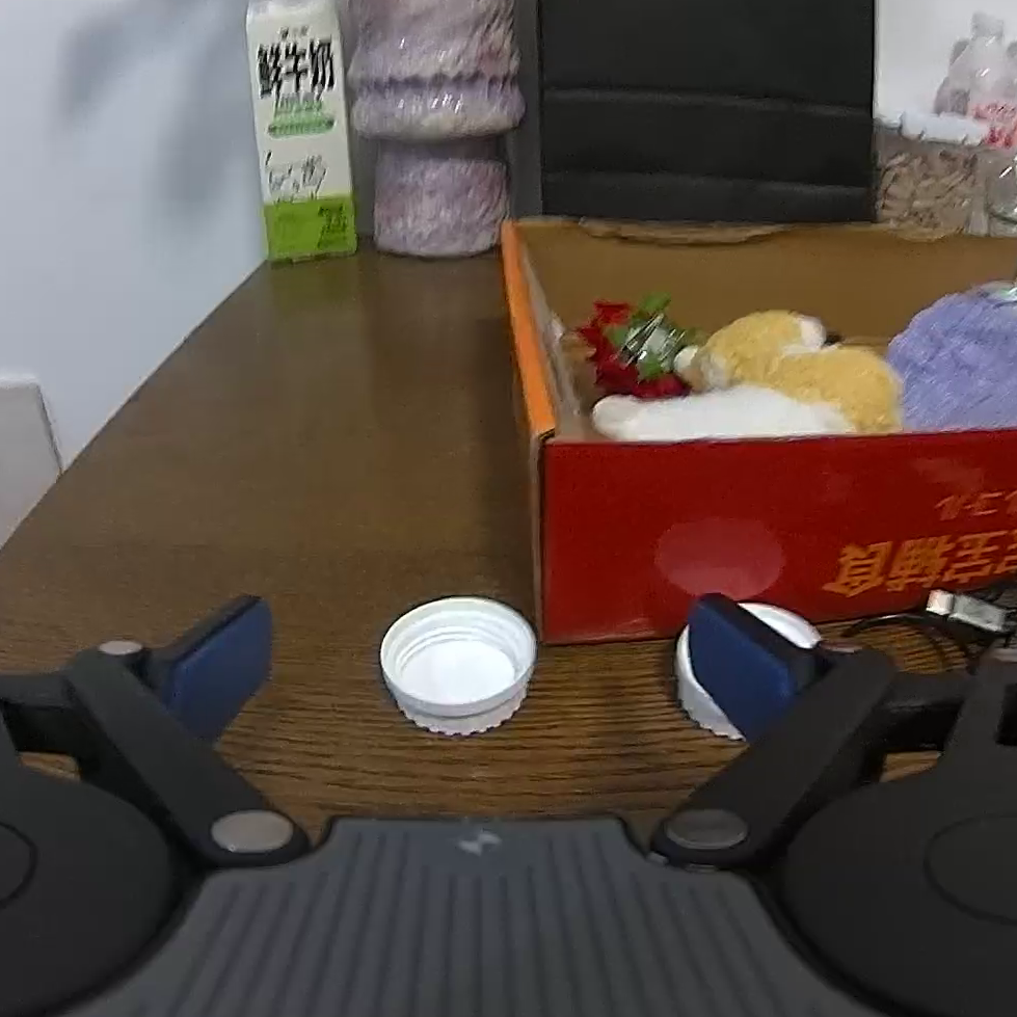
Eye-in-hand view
Question: Who's farther from the camera here, the milk carton or the red cardboard box? Answer in a sentence.
Answer: It's the milk carton.

Question: Judging by the image, how wide do you think the white bottle cap at (456,659) is? Measure in millimeters. Answer in a sentence.
Answer: That'd be about 41 mm.

